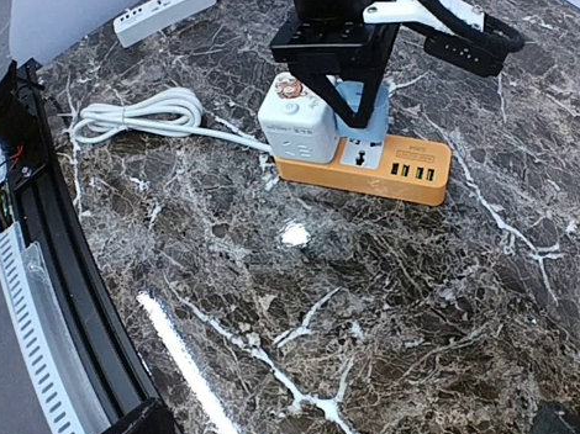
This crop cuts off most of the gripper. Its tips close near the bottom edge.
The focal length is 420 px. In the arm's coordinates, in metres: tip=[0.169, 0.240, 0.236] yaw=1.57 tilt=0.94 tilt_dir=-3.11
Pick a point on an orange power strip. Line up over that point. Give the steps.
Orange power strip: pixel (411, 174)
Spot straight below the gripper: (369, 426)
Gap right in the image ~ 0.041 m
Gap up in the image ~ 0.203 m
Image right, in the arm's axes = (cos(yaw), sin(yaw)) = (cos(1.57), sin(1.57)) = (0.001, 1.000)
Image up, in the arm's axes = (-sin(yaw), cos(yaw)) = (-1.000, 0.001)
Move = gap right * image right + gap up * image up = 0.041 * (0.001, 1.000) + 0.203 * (-1.000, 0.001) = (-0.203, 0.041) m
Target = tip + move = (0.169, 0.240) + (-0.203, 0.041) = (-0.034, 0.281) m
Distance to move = sqrt((-0.203)**2 + 0.041**2) = 0.207 m
Lined up before the move (within 0.02 m)? 0.207 >= 0.02, so no
